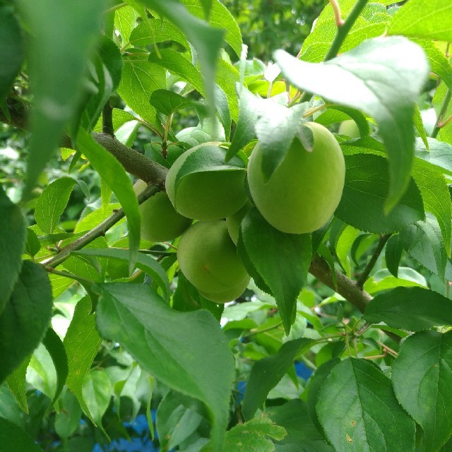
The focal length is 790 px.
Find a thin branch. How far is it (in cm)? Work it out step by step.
Pixel: (96, 230)
Edge pixels: (44, 265), (159, 188)
Apparent size = sqrt((159 - 44)^2 + (265 - 188)^2) = 138 px
True size ≈ 5.9 cm
Depth = focal length * true size / apparent size = 790 * 5.9 / 138 = 33.8 cm
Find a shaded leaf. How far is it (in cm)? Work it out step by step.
Pixel: (372, 93)
Edge pixels: (341, 55), (412, 161)
Apparent size = sqrt((412 - 341)^2 + (161 - 55)^2) = 128 px
True size ≈ 3.7 cm
Depth = focal length * true size / apparent size = 790 * 3.7 / 128 = 22.8 cm
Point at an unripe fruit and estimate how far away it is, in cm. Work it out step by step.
Pixel: (300, 183)
Edge pixels: (268, 220), (337, 143)
Apparent size = sqrt((337 - 268)^2 + (220 - 143)^2) = 103 px
True size ≈ 3.8 cm
Depth = focal length * true size / apparent size = 790 * 3.8 / 103 = 29.1 cm
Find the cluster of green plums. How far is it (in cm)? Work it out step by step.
Pixel: (229, 202)
Edge pixels: (146, 239), (342, 159)
Apparent size = sqrt((342 - 146)^2 + (239 - 159)^2) = 212 px
True size ≈ 8.6 cm
Depth = focal length * true size / apparent size = 790 * 8.6 / 212 = 32.0 cm
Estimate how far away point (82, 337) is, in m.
0.360
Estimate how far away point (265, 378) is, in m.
0.393
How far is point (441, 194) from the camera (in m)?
0.328
